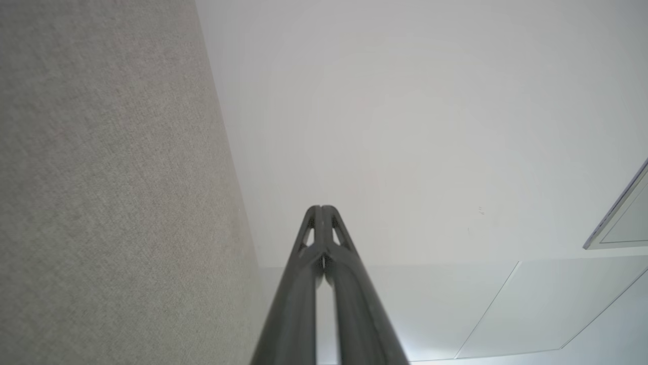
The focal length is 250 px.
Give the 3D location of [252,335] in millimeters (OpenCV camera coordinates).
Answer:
(-134, 312, 479)

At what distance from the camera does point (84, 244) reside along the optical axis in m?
0.151

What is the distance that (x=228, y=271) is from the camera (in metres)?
0.363

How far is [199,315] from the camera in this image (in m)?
0.279

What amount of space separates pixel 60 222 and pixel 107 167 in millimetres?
45

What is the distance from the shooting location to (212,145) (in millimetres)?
333

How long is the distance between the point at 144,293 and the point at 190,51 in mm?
255

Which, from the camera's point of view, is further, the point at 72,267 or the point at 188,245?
the point at 188,245

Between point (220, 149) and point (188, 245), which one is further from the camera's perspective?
point (220, 149)

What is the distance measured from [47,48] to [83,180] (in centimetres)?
7.7

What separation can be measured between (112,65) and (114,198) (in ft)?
0.313

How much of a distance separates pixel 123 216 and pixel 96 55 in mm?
112

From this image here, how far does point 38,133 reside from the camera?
0.418 feet

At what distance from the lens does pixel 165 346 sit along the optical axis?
22.1 cm

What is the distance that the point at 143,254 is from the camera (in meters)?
0.198

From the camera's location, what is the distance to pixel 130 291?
7.27 inches

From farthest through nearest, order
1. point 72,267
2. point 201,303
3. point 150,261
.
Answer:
point 201,303 → point 150,261 → point 72,267

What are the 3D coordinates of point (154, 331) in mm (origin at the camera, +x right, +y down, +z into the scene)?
(-143, 134, 209)

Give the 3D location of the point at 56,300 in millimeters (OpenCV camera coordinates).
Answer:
(-150, 71, 134)

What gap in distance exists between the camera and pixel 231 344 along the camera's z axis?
0.367 metres

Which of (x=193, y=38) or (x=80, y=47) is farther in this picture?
(x=193, y=38)

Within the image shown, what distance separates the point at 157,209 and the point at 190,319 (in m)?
0.132

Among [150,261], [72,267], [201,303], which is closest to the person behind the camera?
[72,267]
